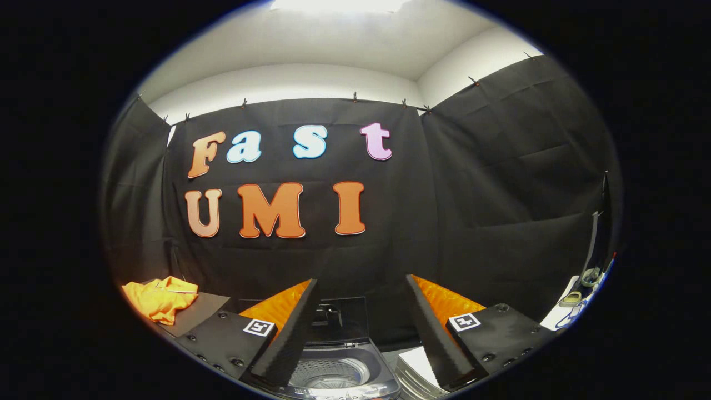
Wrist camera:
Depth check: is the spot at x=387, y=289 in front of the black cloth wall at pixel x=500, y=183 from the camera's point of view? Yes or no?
No.
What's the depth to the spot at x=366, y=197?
105.6 centimetres.
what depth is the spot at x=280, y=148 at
95.5 centimetres.
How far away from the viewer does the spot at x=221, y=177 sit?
82.7 centimetres.
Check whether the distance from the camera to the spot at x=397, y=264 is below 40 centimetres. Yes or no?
No.
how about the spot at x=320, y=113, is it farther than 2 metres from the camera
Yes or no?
No.
